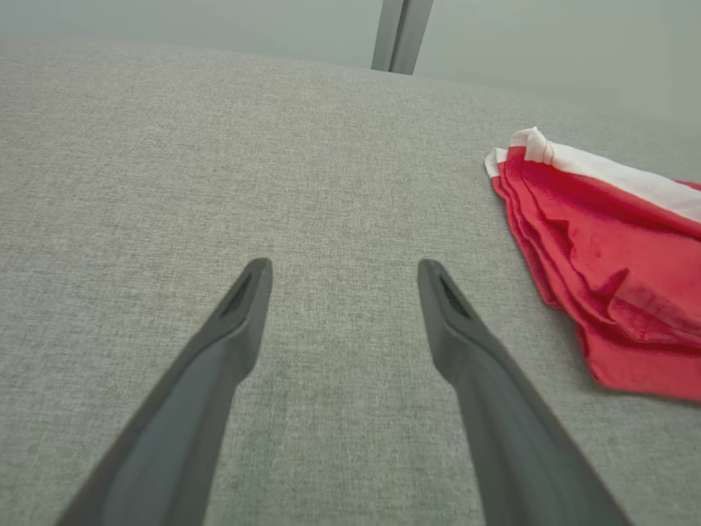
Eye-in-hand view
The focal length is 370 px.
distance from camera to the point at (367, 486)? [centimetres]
About 12.1 centimetres
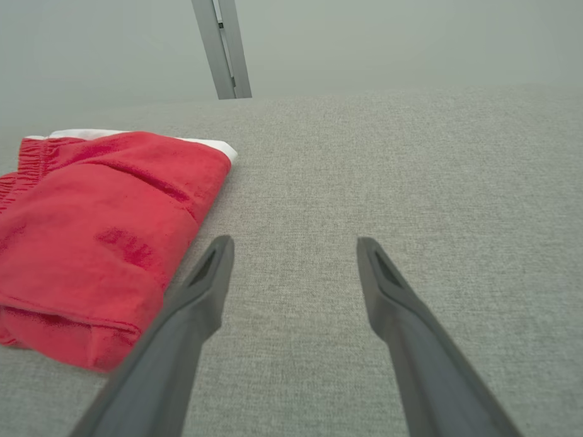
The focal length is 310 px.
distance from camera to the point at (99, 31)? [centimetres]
About 61.0 centimetres
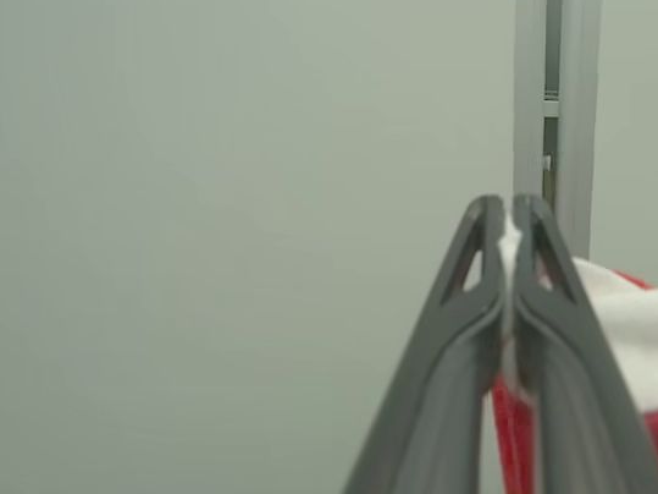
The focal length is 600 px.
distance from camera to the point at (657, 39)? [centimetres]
About 51.5 centimetres
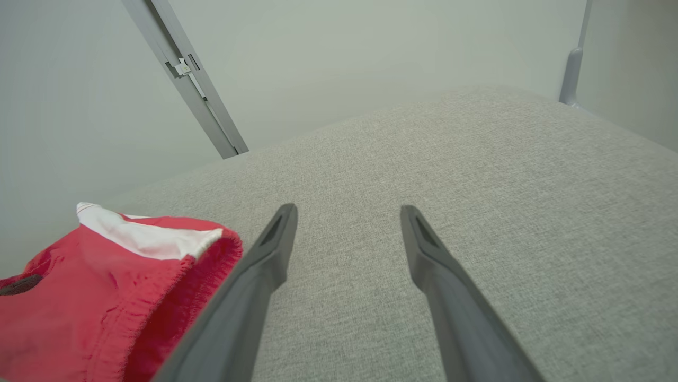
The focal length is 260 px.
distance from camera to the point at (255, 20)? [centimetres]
About 54.5 centimetres
